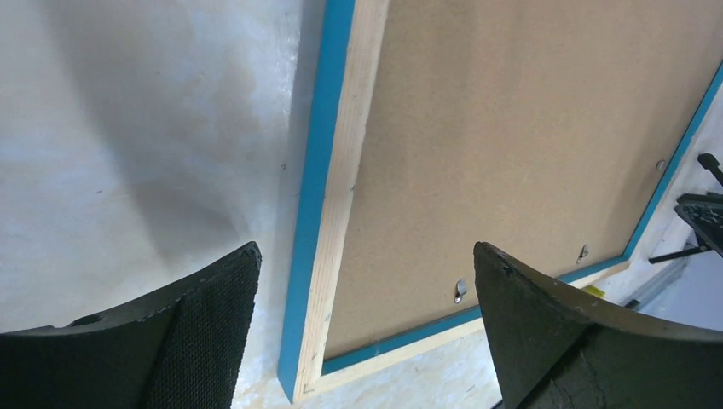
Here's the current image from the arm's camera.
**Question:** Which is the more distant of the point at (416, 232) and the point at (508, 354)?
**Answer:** the point at (416, 232)

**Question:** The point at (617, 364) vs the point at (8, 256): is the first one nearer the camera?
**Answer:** yep

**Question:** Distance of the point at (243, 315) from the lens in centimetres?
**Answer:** 12.6 cm

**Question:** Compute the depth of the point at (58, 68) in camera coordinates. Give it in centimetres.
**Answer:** 10.3 cm

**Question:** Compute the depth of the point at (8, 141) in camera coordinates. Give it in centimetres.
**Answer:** 10.3 cm

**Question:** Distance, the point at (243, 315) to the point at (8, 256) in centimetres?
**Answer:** 7.4 cm

